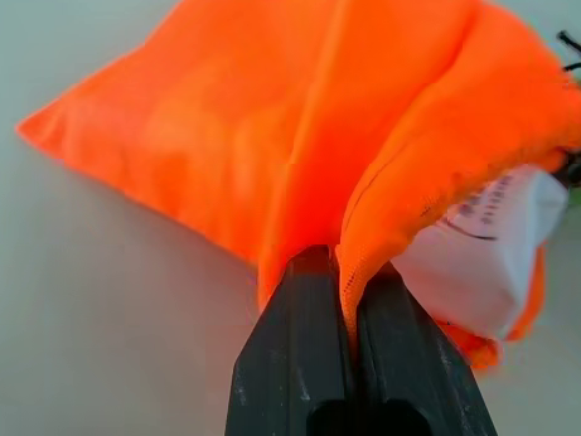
Depth estimate for the white tube at column 473, row 253, please. 10.2 centimetres
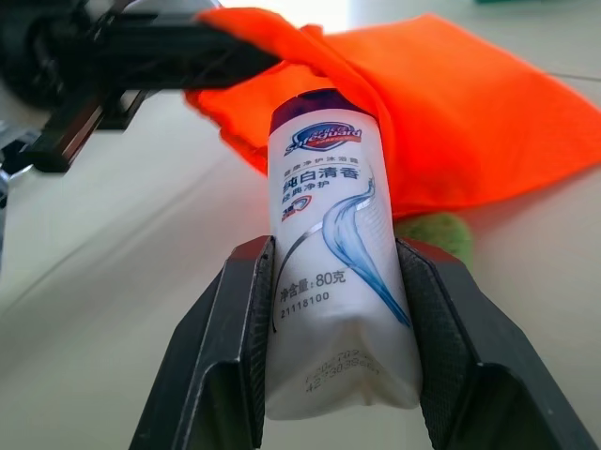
Depth estimate for the white tube at column 333, row 273, please. 7.5 centimetres
